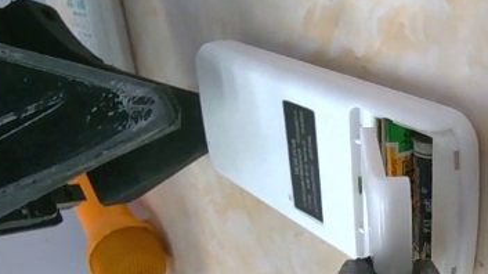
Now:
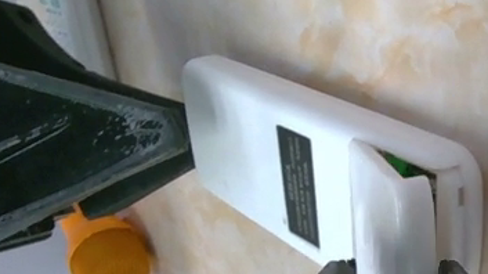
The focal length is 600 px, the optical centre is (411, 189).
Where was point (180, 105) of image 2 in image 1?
[193, 94]
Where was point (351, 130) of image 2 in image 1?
[351, 100]
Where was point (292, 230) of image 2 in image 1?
[297, 206]
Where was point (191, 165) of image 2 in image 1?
[203, 150]
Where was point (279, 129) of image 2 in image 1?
[285, 104]
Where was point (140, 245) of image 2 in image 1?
[157, 244]
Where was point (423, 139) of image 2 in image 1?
[418, 104]
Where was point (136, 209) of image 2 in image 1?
[152, 205]
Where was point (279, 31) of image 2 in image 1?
[285, 13]
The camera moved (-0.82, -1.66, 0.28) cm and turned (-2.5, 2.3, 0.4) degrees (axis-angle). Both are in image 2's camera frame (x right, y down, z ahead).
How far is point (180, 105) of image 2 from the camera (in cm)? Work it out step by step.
Same point in image 1: (193, 94)
Lens distortion: small
Without the rotation = (193, 94) rotated by (2.5, -2.3, -0.4) degrees = (163, 67)
Parallax in y = 67 - 105 = -38 px
Pixels from centre = 67 - 189 = -122 px
Depth = (focal length * move down - pixels from centre * move ahead) / parallax = (600 * (-1.66) - (-122) * 0.28) / (-38) = (-996 - (-34.16)) / (-38) = -961.84 / (-38) = 25.3 cm
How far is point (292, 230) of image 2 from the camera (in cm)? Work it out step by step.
Same point in image 1: (297, 206)
Lens distortion: small
Without the rotation = (297, 206) rotated by (2.5, -2.3, -0.4) degrees = (272, 181)
Parallax in y = 181 - 230 = -49 px
Pixels from centre = 181 - 189 = -8 px
Depth = (focal length * move down - pixels from centre * move ahead) / parallax = (600 * (-1.66) - (-8) * 0.28) / (-49) = (-996 - (-2.24)) / (-49) = -993.76 / (-49) = 20.3 cm
